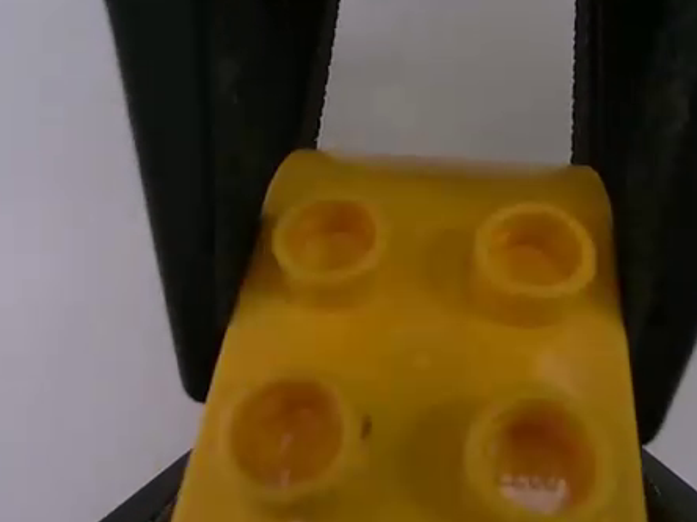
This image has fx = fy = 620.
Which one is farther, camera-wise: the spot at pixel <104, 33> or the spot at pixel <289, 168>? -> the spot at pixel <104, 33>
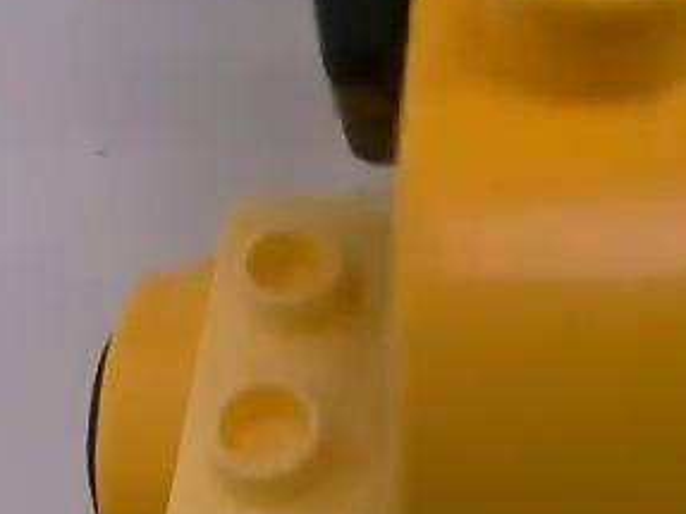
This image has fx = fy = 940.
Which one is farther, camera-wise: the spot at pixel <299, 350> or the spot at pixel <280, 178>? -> the spot at pixel <280, 178>
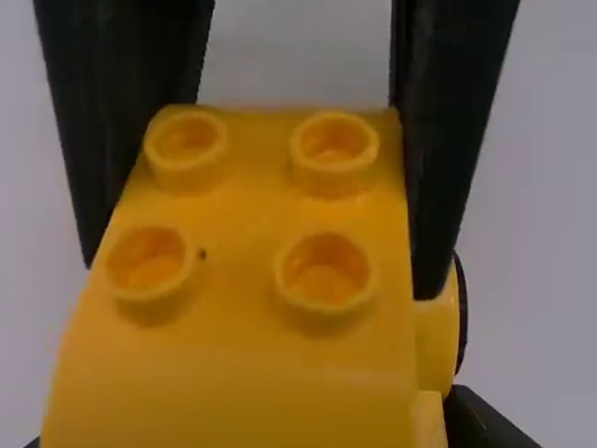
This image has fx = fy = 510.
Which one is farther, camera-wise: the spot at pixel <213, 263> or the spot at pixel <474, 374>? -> the spot at pixel <474, 374>
